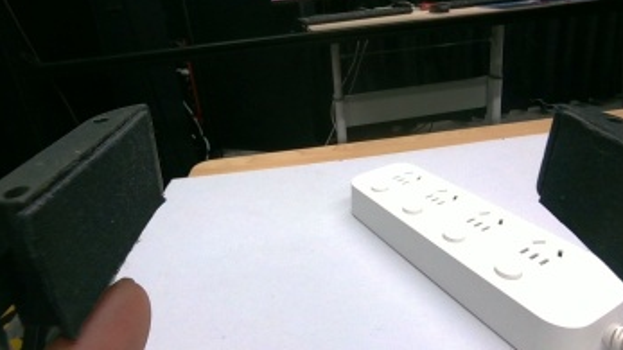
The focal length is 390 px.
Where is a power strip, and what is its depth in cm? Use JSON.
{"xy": [530, 282], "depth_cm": 21.6}
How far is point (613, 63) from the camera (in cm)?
242.4
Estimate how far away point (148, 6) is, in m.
1.402
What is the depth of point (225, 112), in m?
2.207
